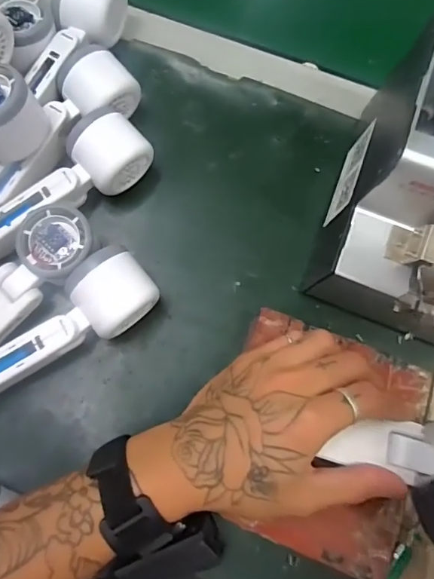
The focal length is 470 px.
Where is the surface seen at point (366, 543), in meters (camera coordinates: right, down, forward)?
(0.095, 0.163, 0.336)

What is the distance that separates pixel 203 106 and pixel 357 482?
329 mm

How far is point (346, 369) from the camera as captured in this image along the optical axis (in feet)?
1.019

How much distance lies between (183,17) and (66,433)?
2.401 ft

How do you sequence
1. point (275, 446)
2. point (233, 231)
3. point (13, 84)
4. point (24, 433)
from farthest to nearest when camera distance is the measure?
point (233, 231) > point (24, 433) > point (13, 84) > point (275, 446)

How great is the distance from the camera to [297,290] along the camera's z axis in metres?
0.409

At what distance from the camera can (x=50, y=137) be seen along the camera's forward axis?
0.367m

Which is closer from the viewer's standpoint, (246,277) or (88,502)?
(88,502)

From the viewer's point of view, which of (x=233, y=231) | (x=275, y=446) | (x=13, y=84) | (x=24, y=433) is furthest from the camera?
(x=233, y=231)

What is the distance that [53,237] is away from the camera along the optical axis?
347 millimetres

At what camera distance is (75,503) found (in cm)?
29.6

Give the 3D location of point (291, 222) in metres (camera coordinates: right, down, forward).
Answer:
(0.064, -0.061, 0.416)

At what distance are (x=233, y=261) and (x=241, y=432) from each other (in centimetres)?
15.9

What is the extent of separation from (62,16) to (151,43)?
8.6 cm

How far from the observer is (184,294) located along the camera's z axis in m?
0.399

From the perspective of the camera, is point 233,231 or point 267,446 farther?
point 233,231

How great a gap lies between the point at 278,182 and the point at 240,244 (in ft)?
0.221

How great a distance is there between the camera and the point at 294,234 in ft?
1.362

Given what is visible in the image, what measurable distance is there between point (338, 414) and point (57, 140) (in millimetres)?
297

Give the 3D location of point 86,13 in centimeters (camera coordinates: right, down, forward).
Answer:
(-11.6, -24.6, 38.4)

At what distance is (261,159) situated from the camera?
1.388 feet

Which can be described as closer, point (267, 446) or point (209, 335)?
point (267, 446)

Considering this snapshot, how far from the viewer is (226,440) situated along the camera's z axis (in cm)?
29.3
